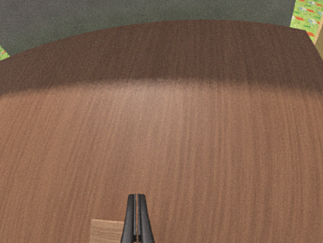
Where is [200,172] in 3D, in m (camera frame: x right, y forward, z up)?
(0.045, 0.210, -0.057)

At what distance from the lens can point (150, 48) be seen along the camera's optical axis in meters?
0.34

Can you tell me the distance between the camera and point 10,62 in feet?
1.54

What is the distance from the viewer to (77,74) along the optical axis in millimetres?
341

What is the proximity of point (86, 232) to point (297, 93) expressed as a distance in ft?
1.13

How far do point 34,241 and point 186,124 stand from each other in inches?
10.55

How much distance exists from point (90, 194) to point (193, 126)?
155 mm

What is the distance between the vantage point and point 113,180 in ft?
0.73

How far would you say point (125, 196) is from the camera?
209 mm

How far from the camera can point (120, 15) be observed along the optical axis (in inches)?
19.09

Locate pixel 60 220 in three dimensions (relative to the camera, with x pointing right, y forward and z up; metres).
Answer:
(-0.130, 0.202, -0.128)

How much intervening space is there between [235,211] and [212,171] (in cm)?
5.3

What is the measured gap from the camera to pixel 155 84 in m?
0.29

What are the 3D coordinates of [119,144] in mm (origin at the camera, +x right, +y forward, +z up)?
(-54, 246, -30)

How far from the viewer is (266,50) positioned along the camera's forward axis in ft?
0.96

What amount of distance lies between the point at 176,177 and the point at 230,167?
0.06 meters

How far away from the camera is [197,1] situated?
1.374 feet
